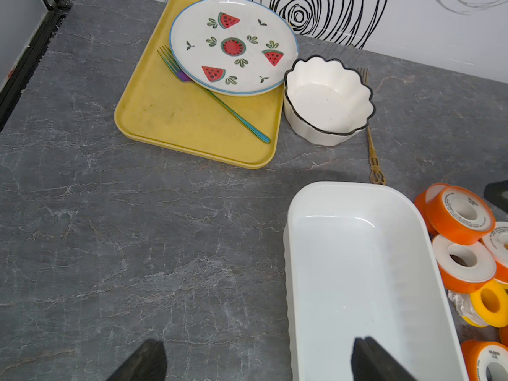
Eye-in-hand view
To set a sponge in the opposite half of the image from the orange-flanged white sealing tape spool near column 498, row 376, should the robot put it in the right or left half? left
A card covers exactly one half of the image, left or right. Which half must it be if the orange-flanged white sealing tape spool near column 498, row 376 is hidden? right
